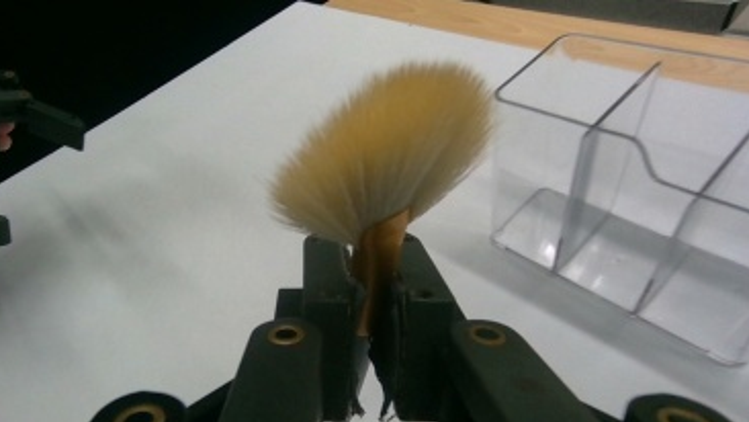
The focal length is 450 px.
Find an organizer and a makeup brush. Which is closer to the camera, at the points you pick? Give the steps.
Organizer: at (623, 140), depth ≈ 16.2 cm
Makeup brush: at (385, 158), depth ≈ 7.6 cm
Depths: 7.6 < 16.2
Answer: makeup brush
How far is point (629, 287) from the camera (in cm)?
20.9
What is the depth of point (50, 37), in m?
0.771
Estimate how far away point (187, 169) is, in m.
0.408
